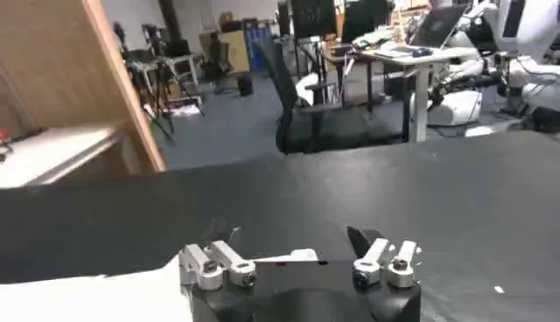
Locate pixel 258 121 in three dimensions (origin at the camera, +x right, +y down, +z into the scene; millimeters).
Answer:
(-316, -586, 3848)

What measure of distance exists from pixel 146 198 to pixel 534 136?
0.719m

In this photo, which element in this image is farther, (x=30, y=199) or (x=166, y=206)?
(x=30, y=199)

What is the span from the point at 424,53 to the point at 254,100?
3876 mm

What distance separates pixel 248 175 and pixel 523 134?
519 millimetres

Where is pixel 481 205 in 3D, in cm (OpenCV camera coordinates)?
(25.6, 5.2, 36.2)

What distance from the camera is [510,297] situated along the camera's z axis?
9.73 inches

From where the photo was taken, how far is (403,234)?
1.104ft

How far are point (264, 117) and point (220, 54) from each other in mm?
3801

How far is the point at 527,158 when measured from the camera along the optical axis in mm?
444

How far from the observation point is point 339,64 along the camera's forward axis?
7.088ft

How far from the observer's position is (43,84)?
1333mm

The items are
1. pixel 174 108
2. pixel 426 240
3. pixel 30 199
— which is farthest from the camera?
pixel 174 108

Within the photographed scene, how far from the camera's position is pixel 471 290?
25.9cm

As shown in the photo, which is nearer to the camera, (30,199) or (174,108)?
(30,199)

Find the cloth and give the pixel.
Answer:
(293, 256)

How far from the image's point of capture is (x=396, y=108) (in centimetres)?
327.3

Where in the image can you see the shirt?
(87, 297)

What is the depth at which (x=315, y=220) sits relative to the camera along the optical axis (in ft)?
1.265
